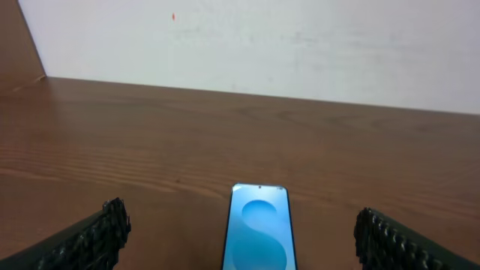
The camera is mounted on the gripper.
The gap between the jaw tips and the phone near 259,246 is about 7.2 in.
